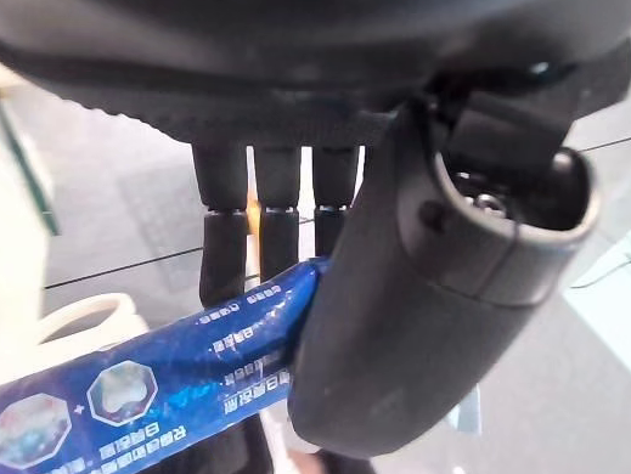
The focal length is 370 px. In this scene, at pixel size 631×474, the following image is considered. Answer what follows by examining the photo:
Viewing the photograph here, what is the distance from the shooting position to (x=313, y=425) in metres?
0.090

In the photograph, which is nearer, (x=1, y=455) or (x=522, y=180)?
(x=522, y=180)

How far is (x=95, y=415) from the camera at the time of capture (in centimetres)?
8.5

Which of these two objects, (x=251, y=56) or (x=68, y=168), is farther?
(x=68, y=168)

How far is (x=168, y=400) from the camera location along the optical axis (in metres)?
0.091

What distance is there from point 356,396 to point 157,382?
4.9cm

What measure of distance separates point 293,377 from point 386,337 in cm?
4.1

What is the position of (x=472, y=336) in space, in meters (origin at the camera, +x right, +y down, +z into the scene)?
(0.027, 0.017, 0.061)

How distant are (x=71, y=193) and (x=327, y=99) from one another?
0.522m

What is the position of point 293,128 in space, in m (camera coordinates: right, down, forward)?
(-0.004, -0.022, 0.074)

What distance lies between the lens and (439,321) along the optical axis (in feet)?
0.198

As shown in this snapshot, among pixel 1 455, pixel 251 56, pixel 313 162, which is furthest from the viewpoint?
pixel 313 162

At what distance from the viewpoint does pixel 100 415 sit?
8.6 cm

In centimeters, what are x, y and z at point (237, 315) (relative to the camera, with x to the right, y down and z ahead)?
(-2.1, 2.1, 10.0)

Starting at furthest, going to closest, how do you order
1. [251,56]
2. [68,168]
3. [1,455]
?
1. [68,168]
2. [1,455]
3. [251,56]

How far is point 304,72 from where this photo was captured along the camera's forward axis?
47mm

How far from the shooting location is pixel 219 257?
5.26 inches

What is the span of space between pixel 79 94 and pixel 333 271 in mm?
51

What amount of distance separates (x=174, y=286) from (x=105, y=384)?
62.7cm

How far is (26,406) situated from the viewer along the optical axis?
0.081 metres

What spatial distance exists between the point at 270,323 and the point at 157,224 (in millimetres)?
517

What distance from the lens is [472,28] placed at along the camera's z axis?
41mm

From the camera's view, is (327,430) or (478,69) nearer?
(478,69)
